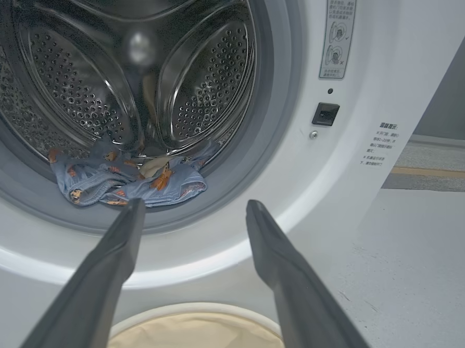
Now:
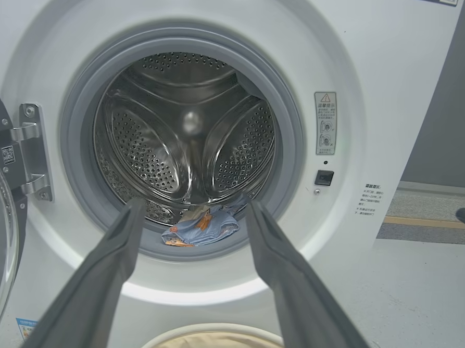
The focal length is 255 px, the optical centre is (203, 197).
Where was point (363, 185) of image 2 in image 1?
[377, 124]
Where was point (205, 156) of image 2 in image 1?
[160, 96]
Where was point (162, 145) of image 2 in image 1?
[103, 82]
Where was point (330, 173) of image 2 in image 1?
[335, 108]
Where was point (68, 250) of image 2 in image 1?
out of view
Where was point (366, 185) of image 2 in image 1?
[380, 125]
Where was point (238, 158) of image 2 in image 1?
[201, 99]
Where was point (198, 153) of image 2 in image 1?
[151, 92]
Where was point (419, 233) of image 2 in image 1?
hidden
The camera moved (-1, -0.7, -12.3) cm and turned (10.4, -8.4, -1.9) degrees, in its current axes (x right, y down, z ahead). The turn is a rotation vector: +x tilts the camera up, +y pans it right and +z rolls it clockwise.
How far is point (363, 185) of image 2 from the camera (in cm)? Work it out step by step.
Same point in image 1: (377, 124)
Lens distortion: small
Corrected for the turn = (377, 124) rotated by (-10.4, 8.4, 1.9) degrees = (432, 173)
Disparity in x = 432 - 363 = 69 px
Pixels from centre = 432 - 203 = 229 px
Depth = (focal length × move right - pixels from centre × move ahead) / disparity = (255 × (-1) - 229 × (-12.3)) / 69 = (-255 - (-2816.7)) / 69 = 2561.7 / 69 = 37.1 cm
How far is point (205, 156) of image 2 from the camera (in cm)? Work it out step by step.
Same point in image 1: (160, 96)
Lens distortion: small
Corrected for the turn = (160, 96) rotated by (-10.4, 8.4, 1.9) degrees = (202, 147)
Disparity in y = 147 - 156 = -9 px, too small to triangulate
Estimated depth ≈ 78.0 cm
